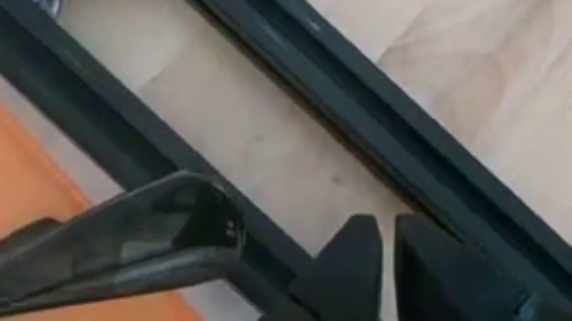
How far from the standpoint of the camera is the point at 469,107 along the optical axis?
212 millimetres

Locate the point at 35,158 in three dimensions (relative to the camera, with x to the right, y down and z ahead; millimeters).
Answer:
(-71, -1, 184)

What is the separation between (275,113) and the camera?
20.2 cm

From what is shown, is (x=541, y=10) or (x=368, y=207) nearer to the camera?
(x=368, y=207)

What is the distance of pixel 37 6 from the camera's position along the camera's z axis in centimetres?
17.8

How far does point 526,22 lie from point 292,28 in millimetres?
91

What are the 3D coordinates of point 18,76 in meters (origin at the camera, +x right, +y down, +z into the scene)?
(-0.073, -0.023, 0.176)

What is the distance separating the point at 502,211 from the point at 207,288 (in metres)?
0.093

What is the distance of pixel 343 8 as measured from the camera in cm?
21.0

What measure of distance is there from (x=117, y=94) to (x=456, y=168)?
0.103 metres

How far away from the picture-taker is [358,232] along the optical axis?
97mm

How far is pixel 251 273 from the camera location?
0.587 feet

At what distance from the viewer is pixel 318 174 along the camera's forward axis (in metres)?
0.201

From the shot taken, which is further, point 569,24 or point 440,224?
point 569,24

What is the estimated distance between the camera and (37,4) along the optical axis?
0.585 feet

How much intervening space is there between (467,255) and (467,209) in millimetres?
110

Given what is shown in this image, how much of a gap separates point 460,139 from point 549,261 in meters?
0.048

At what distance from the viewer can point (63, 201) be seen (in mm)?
184

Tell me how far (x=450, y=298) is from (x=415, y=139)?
0.404ft

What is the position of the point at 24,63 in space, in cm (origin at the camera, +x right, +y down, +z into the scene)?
(-7.2, -2.7, 17.6)

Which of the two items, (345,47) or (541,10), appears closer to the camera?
(345,47)
